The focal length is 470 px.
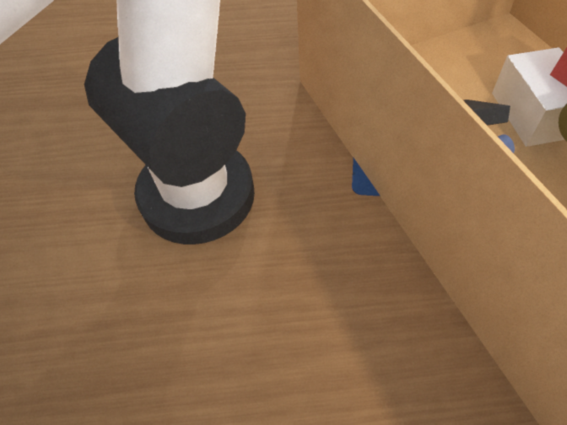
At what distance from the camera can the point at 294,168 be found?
614 mm

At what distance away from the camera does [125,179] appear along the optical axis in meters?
0.62

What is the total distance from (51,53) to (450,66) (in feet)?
2.07

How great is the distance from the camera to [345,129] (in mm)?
607

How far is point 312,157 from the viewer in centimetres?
62.3

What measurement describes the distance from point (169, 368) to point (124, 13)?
0.33m

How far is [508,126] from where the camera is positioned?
63.0 centimetres

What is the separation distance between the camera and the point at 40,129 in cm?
67.9

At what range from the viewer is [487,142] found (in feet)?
1.13

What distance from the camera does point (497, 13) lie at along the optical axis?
761 mm

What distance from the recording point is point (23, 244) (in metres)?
0.57

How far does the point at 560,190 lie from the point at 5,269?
0.67m

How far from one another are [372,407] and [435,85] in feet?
1.00

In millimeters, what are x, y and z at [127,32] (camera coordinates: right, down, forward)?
(-125, -146, 387)

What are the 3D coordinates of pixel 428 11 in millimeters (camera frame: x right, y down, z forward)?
(221, -308, 696)

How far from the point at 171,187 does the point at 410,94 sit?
10.52 inches

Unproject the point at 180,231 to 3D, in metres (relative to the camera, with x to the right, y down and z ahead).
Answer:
(-0.115, 0.021, 0.533)
